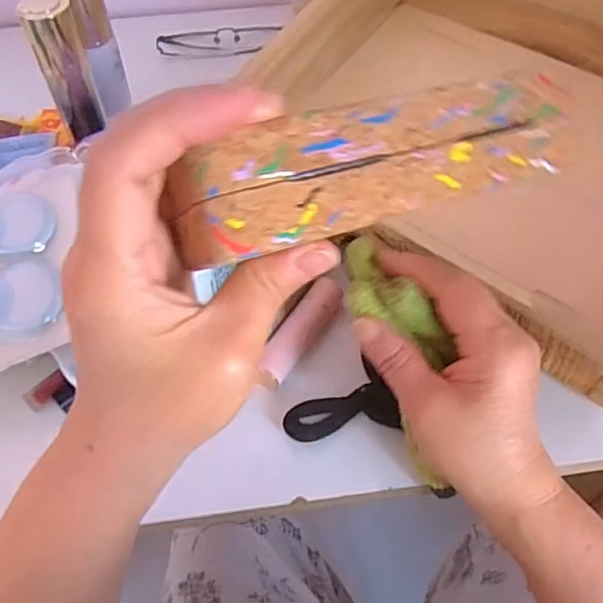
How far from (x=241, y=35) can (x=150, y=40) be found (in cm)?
8.6

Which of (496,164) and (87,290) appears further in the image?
(496,164)

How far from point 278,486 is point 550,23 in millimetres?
385

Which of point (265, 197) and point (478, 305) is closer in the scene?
point (265, 197)

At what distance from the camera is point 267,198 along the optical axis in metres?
0.188

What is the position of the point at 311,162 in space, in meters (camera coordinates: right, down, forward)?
(0.003, -0.046, 0.195)

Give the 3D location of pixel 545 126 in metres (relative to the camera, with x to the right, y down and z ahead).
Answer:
(0.097, -0.069, 0.234)

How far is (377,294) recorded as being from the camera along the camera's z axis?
0.292 m

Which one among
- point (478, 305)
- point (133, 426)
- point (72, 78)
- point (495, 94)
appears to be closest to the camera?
point (133, 426)

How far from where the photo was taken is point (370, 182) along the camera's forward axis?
20.3 centimetres

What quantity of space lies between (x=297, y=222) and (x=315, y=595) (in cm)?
49.0

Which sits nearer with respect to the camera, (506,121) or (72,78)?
(506,121)

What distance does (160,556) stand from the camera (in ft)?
1.998

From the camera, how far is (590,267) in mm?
388

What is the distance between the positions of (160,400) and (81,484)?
46 mm

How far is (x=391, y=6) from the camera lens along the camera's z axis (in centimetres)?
50.7

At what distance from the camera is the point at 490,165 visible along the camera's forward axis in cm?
22.4

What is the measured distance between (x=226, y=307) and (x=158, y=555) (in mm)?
501

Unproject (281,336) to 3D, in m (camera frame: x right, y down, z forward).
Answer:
(-0.012, 0.022, 0.360)

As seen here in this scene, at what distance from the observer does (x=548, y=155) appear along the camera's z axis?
0.778ft

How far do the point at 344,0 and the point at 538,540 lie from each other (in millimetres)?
395

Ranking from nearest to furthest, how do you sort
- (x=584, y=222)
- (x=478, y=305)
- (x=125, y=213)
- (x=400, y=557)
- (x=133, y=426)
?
(x=125, y=213) < (x=133, y=426) < (x=478, y=305) < (x=584, y=222) < (x=400, y=557)

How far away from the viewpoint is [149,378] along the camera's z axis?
0.190 m
